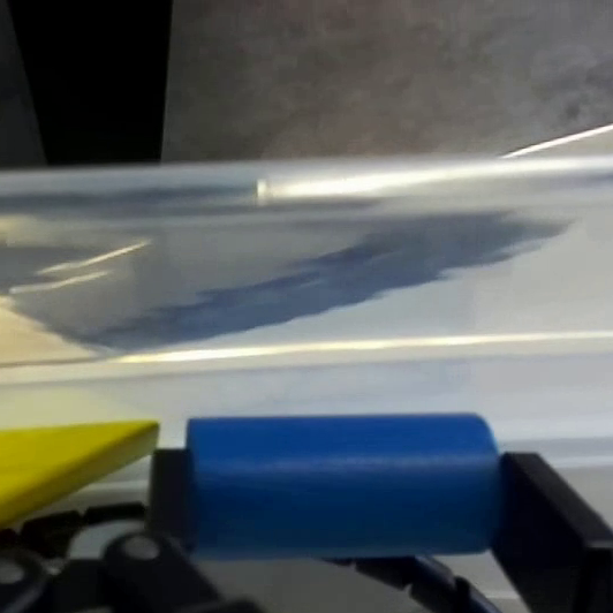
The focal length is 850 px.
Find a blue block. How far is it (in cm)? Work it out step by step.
Location: (357, 485)
Endpoints: (343, 416), (345, 556)
Size in pixels = √((345 - 343)² + (556 - 416)²) = 140 px
Physical size ≈ 2.7 cm
Distance from the camera = focal length × physical size / size in pixels = 850 × 2.7 / 140 = 16.4 cm
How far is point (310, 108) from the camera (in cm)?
107.0
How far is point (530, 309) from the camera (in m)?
0.21
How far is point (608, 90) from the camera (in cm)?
108.5
